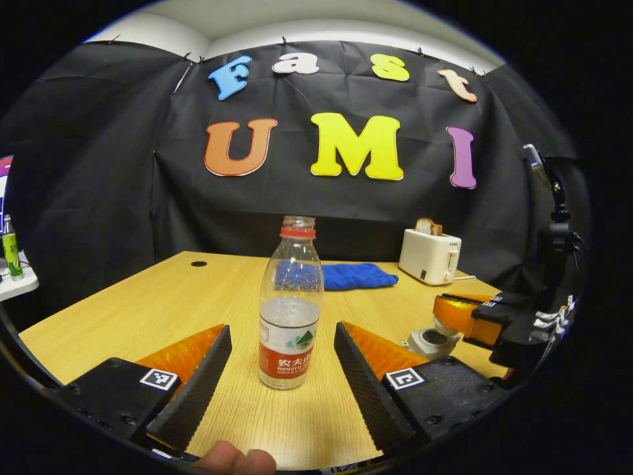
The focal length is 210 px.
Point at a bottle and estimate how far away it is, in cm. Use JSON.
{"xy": [293, 279], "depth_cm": 15.7}
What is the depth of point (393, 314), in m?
0.361
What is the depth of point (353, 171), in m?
0.691
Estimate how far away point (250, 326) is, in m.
0.325
